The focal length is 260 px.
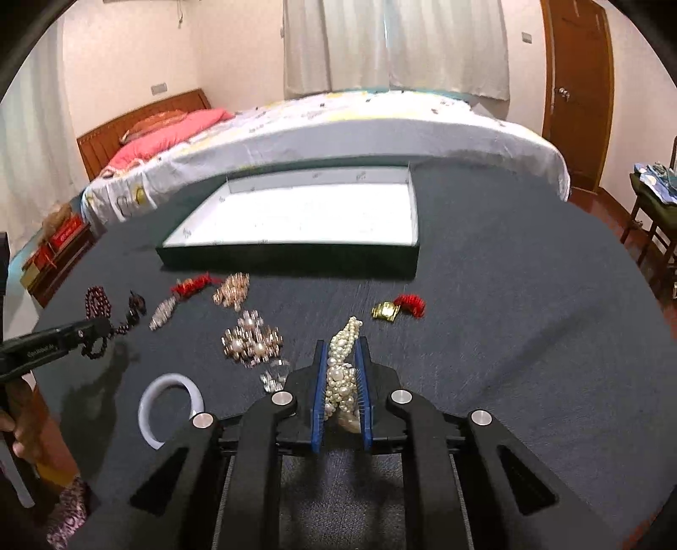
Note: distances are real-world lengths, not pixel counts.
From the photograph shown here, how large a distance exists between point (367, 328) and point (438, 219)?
0.18 m

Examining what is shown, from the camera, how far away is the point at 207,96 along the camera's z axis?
1658mm

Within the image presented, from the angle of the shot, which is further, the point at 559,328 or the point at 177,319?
the point at 177,319

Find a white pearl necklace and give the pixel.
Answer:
[342,372]

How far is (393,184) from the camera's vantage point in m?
0.38

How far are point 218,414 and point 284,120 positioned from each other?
887mm

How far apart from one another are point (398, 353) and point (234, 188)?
16.35 inches

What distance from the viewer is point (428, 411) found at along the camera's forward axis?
6.7cm

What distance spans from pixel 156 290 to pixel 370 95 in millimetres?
1512

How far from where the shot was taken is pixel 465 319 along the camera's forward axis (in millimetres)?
194

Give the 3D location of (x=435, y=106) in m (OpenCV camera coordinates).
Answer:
(0.352, -0.669, 0.767)

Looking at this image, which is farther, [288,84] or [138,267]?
[288,84]

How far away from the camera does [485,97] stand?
1.31 m

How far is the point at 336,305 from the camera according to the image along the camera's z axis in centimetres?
22.3

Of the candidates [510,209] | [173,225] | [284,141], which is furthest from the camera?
[284,141]

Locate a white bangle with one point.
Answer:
(169,406)

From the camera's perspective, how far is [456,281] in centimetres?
22.5

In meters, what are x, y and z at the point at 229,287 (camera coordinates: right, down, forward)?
(-0.117, 0.004, 0.251)

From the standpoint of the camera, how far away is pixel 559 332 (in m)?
0.16
